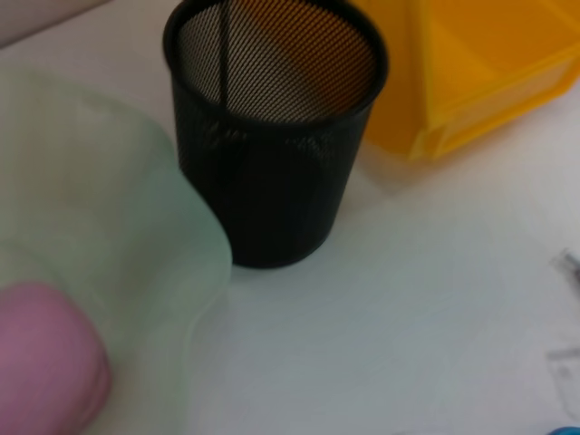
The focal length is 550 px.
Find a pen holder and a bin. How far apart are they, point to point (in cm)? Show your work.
Pen holder: pixel (271, 163), depth ≈ 20.5 cm
Bin: pixel (470, 64), depth ≈ 36.5 cm
Gap across the image ≈ 15.0 cm
Depth gap = 36.5 - 20.5 = 16.0 cm
Straight-line distance = √(gap across the image² + depth gap²) = √(15.0² + 16.0²) = 21.9 cm
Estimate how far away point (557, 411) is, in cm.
24.7
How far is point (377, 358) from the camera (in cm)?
25.2
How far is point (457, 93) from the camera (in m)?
0.349
